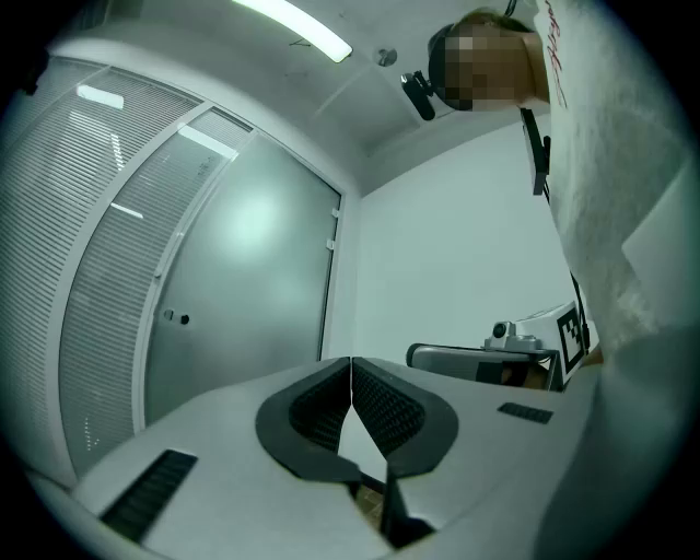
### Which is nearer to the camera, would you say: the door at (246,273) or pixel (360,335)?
The door at (246,273)

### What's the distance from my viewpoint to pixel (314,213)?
113.2 cm

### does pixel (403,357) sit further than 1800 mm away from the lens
No

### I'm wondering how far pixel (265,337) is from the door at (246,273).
32.5 cm

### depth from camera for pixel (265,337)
73.2 cm

